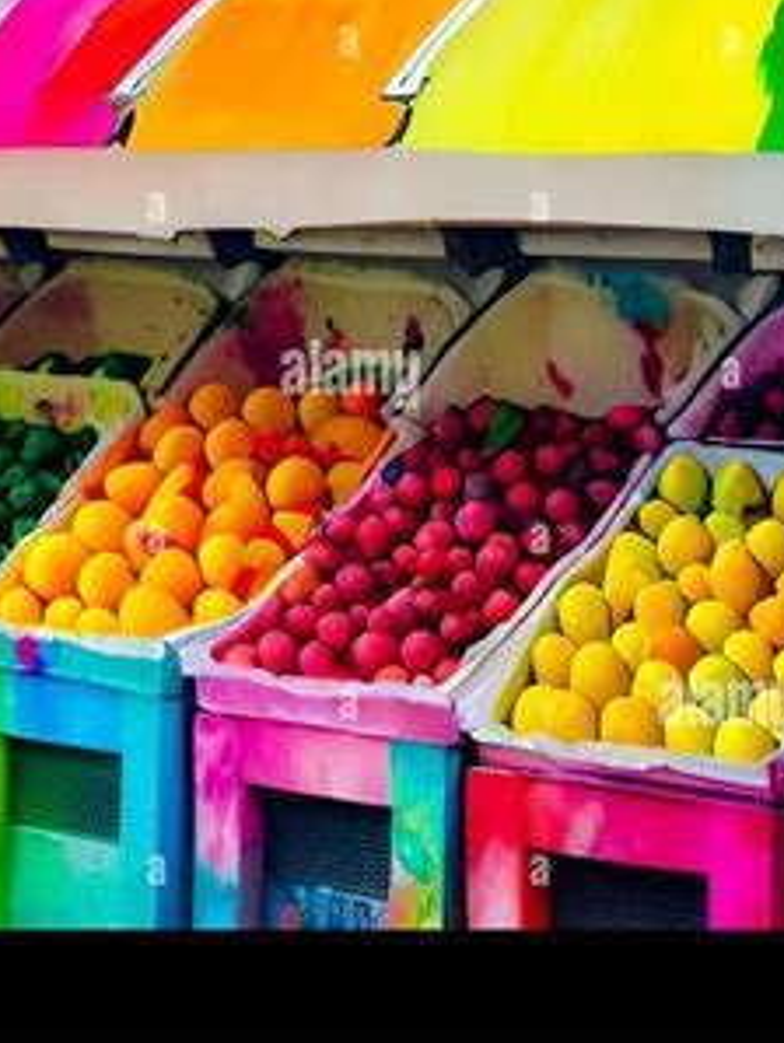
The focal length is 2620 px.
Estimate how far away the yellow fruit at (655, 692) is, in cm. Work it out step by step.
Edge pixels: (638, 667), (683, 702)
Physical span ≈ 11.4 cm
Span in pixels = sqrt((683 - 638)^2 + (702 - 667)^2) = 57 px
Distance = focal length * physical span / span in pixels = 2620 * 11.4 / 57 = 524.0 cm
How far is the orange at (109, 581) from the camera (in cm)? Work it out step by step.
Edge pixels: (112, 552), (112, 611)
Physical span ≈ 14.1 cm
Span in pixels = 611 - 552 = 59 px
Distance = focal length * physical span / span in pixels = 2620 * 14.1 / 59 = 626.1 cm
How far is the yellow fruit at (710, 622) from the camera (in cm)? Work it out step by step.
Edge pixels: (692, 606), (728, 637)
Physical span ≈ 9.7 cm
Span in pixels = sqrt((728 - 692)^2 + (637 - 606)^2) = 48 px
Distance = focal length * physical span / span in pixels = 2620 * 9.7 / 48 = 529.5 cm
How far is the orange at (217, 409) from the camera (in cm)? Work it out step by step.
Edge pixels: (187, 406), (240, 406)
Physical span ≈ 13.8 cm
Span in pixels = 240 - 187 = 53 px
Distance = focal length * physical span / span in pixels = 2620 * 13.8 / 53 = 682.2 cm
